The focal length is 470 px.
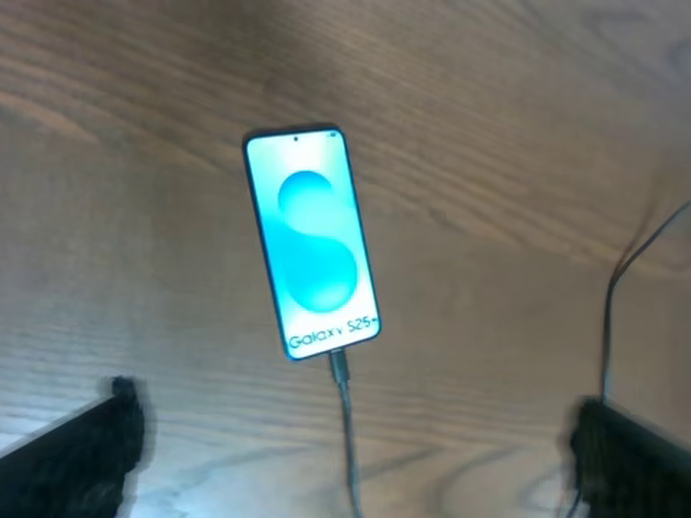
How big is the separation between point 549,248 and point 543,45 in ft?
0.634

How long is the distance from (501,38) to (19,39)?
1.204 feet

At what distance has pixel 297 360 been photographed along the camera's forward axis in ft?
1.091

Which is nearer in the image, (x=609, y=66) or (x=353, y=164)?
(x=353, y=164)

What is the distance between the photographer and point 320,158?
334mm

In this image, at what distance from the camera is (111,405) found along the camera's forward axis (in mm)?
89

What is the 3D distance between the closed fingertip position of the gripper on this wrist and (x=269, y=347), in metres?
0.239

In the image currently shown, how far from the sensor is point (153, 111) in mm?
300

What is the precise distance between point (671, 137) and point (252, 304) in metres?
0.501

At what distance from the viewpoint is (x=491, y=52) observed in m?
0.412

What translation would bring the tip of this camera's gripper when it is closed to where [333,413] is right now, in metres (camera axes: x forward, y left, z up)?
(0.248, 0.011, -0.080)

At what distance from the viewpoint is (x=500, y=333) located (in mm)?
407

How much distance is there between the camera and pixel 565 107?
1.466 feet

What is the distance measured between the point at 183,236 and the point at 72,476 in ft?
0.795

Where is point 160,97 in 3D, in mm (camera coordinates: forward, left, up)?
(302, 118, 104)

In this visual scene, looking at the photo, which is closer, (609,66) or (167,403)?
(167,403)

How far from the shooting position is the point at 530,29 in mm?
431

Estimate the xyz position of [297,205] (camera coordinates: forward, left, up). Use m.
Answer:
(0.327, 0.033, 0.037)

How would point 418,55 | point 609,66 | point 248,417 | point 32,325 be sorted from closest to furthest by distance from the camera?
point 32,325, point 248,417, point 418,55, point 609,66

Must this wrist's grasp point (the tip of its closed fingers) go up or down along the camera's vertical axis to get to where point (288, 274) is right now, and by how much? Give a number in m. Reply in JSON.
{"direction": "up", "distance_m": 0.023}

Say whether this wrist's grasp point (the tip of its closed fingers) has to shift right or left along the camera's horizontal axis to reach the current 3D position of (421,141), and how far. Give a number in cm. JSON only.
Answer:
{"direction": "right", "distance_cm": 6.0}

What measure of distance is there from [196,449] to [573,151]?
419mm

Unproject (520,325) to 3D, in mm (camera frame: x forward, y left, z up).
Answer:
(416, -157, -60)

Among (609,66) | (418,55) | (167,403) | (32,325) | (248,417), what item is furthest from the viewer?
(609,66)

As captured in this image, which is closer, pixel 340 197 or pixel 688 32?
pixel 340 197

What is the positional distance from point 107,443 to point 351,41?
341 mm

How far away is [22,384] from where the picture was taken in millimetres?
269
